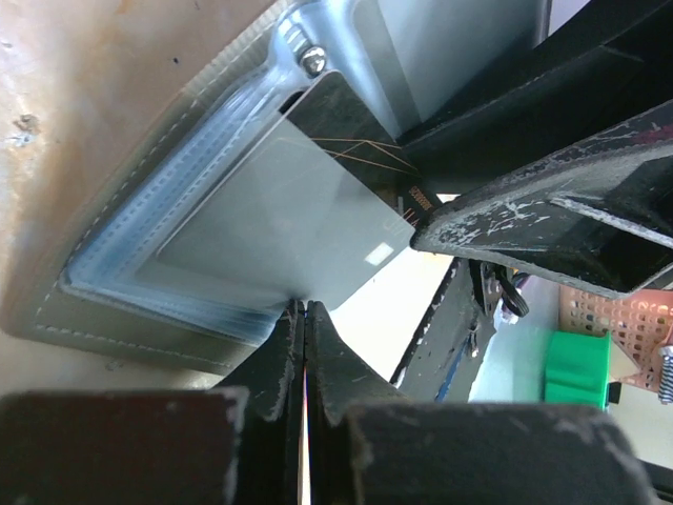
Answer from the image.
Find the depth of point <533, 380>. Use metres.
0.659 metres

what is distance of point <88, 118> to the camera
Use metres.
0.094 metres

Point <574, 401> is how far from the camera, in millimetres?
710 millimetres

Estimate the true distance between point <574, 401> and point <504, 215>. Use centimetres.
71.2 centimetres

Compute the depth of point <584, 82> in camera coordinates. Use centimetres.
13.2 centimetres

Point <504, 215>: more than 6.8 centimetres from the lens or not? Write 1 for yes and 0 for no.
1

